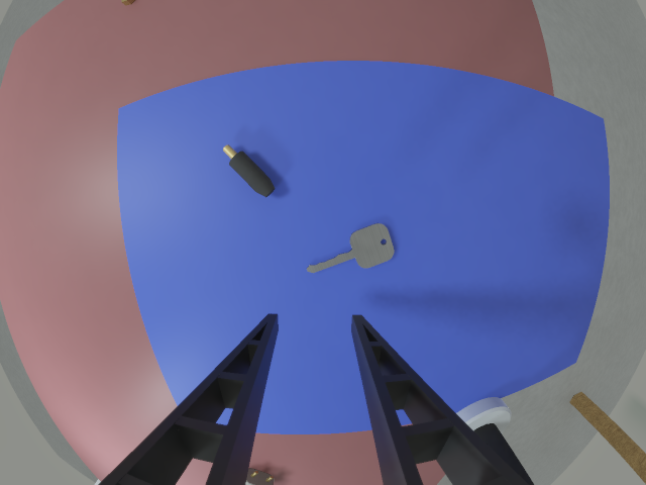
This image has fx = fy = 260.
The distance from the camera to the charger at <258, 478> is 8.2 inches.
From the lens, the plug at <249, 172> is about 5.8 inches away.
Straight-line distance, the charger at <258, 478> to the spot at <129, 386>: 7.2 inches.
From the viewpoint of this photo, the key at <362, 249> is 6.5 inches away.
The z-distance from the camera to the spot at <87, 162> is 6.0 inches.
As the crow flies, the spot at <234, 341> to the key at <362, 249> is 4.7 inches.
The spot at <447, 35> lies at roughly 5.4 inches from the camera.
